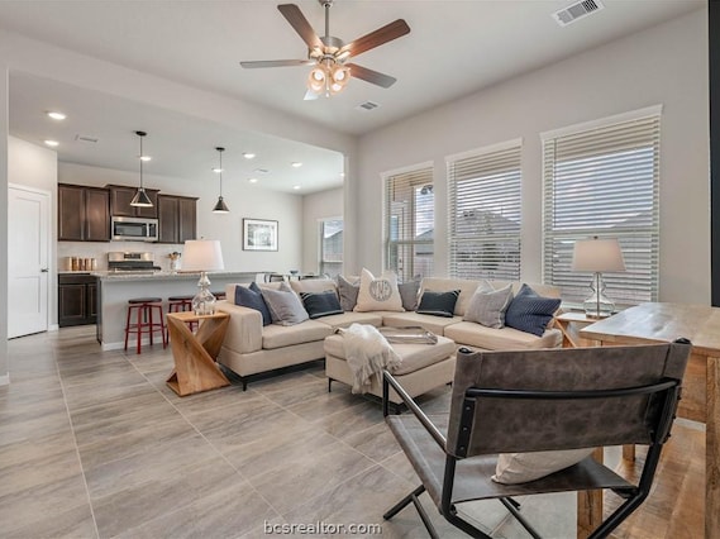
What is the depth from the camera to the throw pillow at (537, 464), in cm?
110.9
